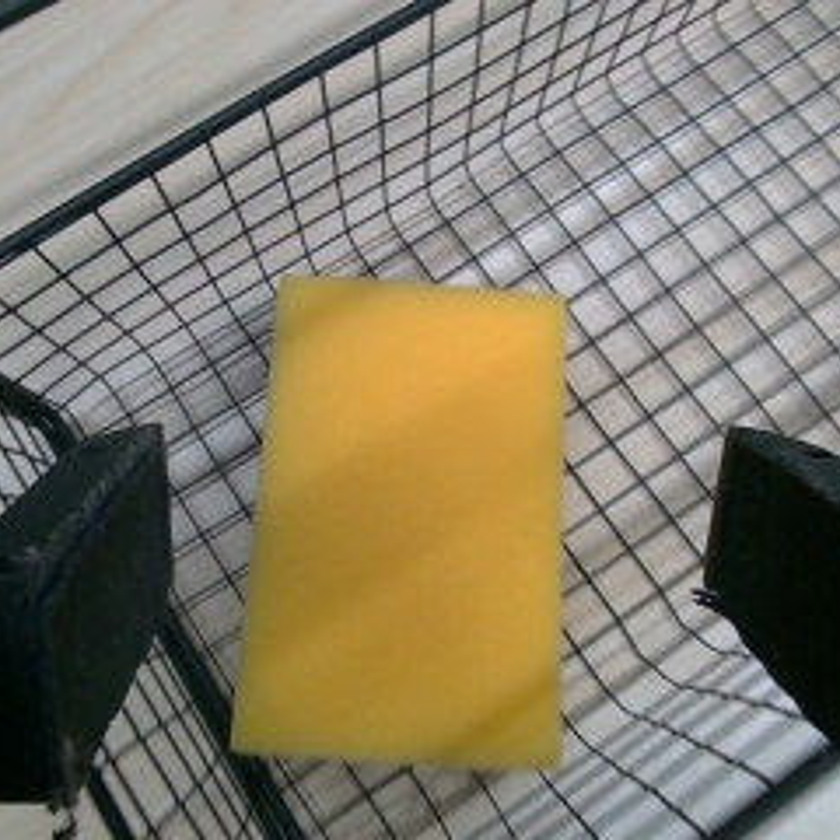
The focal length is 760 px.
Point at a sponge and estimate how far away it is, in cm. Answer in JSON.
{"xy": [404, 523], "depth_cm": 16.8}
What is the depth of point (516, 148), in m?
0.223
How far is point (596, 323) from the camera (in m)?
0.211
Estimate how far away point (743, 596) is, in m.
0.091
